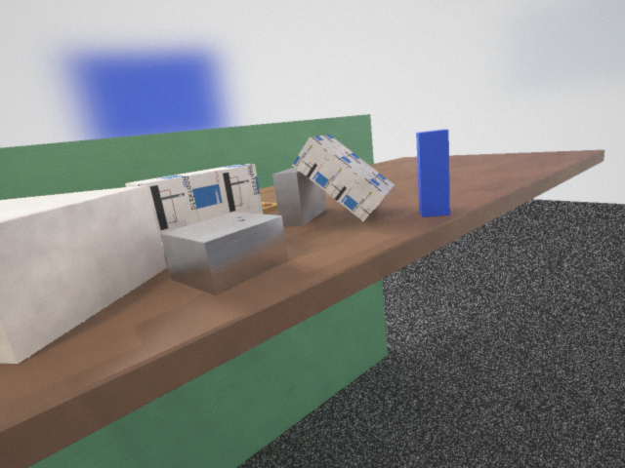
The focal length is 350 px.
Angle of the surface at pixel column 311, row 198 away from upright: 0 deg
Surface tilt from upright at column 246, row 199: 0 deg
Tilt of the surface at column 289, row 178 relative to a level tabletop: 89 deg
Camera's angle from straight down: 74 deg
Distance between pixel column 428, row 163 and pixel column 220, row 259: 29 centimeters
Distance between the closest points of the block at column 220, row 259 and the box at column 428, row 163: 20 centimeters
